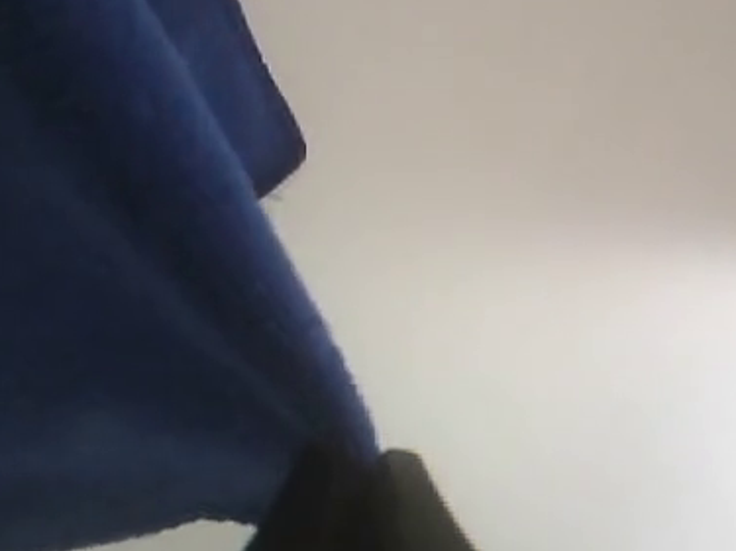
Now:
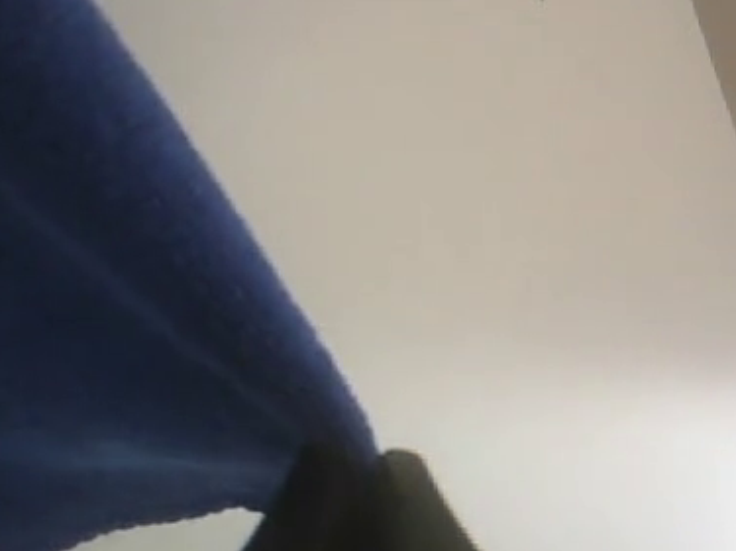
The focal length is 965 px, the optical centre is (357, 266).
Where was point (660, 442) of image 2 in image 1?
[683, 246]
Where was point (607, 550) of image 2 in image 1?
[632, 330]
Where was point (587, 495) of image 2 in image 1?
[619, 282]
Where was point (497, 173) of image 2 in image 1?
out of view
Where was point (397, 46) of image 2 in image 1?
out of view
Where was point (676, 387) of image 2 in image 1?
[701, 200]
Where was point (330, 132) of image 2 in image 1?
out of view
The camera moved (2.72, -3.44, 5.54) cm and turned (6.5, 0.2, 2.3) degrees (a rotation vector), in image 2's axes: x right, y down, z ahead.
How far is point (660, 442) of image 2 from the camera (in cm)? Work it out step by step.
Same point in image 1: (683, 246)
Lens distortion: small
Corrected for the turn = (683, 246) rotated by (-6.5, -0.2, -2.3) degrees = (681, 343)
Disparity in y = 343 - 442 = -99 px
Pixels from centre = 343 - 266 = 77 px
Depth = (focal length * move down - pixels from centre * move ahead) / disparity = (965 * (-3.44) - 77 * 5.54) / (-99) = (-3319.6 - 426.58) / (-99) = -3746.18 / (-99) = 37.8 cm
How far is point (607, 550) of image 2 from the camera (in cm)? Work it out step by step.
Same point in image 1: (632, 330)
Lens distortion: small
Corrected for the turn = (632, 330) rotated by (-6.5, -0.2, -2.3) degrees = (637, 430)
Disparity in y = 430 - 550 = -120 px
Pixels from centre = 430 - 266 = 164 px
Depth = (focal length * move down - pixels from centre * move ahead) / disparity = (965 * (-3.44) - 164 * 5.54) / (-120) = (-3319.6 - 908.56) / (-120) = -4228.16 / (-120) = 35.2 cm
